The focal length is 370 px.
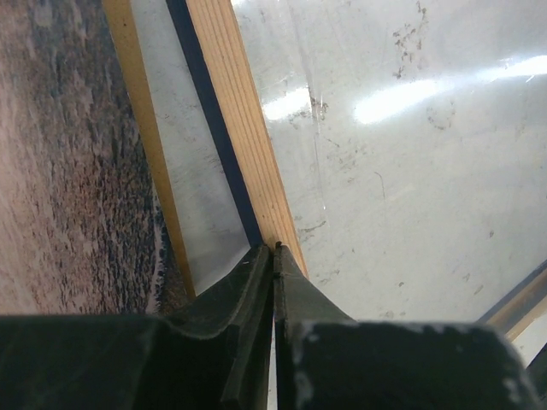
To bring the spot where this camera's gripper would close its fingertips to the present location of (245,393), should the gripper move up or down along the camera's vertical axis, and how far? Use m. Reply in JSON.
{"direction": "down", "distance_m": 0.022}

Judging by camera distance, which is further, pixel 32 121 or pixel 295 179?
pixel 295 179

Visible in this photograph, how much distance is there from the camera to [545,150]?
0.277 m

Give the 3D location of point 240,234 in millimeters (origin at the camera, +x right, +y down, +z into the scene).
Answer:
(-14, 13, 162)

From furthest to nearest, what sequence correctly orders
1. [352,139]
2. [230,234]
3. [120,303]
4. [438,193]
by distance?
[438,193] > [352,139] > [230,234] > [120,303]

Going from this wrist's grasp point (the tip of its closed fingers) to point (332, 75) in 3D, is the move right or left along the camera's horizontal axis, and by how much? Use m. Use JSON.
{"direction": "right", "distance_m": 0.027}

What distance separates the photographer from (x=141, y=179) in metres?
0.130

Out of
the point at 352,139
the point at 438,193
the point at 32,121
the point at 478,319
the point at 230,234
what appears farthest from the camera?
the point at 478,319

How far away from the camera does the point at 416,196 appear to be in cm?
21.5

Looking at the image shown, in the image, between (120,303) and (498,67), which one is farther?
(498,67)

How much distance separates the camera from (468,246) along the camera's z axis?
0.836 ft

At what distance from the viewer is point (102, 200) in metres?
0.126

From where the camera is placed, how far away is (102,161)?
0.123 m

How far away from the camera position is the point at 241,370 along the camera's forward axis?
74 mm

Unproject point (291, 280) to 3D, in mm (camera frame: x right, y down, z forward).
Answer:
(5, 21, 101)

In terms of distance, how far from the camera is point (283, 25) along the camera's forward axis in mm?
149

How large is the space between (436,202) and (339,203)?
0.253 ft

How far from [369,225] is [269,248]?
77 millimetres

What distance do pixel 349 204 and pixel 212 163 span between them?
0.255 ft

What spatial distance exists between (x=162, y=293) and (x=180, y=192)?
4.0 cm

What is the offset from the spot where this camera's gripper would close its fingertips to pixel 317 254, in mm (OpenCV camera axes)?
(23, 6, 38)

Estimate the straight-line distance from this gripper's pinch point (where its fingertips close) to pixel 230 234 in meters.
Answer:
0.022

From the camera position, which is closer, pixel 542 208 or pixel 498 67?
pixel 498 67

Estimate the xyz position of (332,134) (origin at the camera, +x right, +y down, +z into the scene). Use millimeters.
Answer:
(28, -33, 174)

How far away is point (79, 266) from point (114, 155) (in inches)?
1.57

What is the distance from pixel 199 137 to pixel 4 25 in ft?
0.215

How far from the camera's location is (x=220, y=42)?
0.129 metres
